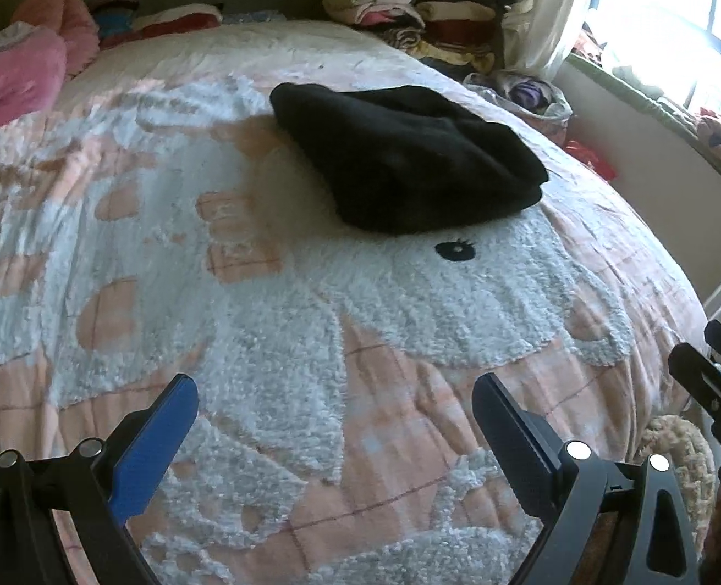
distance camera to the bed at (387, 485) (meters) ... 0.14
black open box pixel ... Not in view
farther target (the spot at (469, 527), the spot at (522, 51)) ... spot at (522, 51)
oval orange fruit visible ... No
